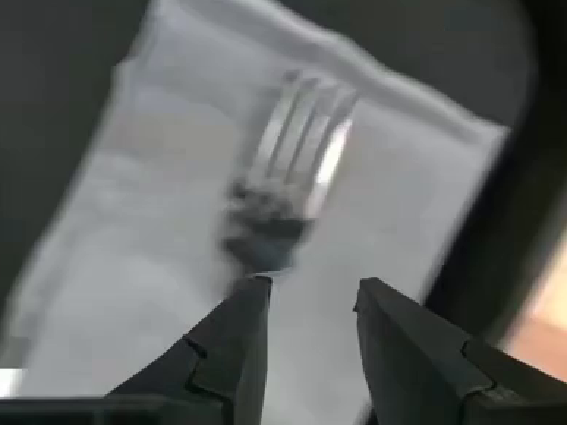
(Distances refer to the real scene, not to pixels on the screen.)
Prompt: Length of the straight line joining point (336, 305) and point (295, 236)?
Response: 28 millimetres

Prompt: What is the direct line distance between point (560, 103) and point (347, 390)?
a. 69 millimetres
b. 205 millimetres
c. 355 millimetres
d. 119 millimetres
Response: d.

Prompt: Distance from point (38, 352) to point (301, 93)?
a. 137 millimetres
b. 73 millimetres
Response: a.

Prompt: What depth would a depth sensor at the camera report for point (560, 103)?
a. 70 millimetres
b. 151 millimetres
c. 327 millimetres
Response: b.

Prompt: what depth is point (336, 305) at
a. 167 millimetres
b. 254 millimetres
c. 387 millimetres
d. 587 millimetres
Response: a.

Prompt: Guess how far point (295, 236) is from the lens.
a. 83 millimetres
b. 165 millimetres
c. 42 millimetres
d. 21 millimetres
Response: b.

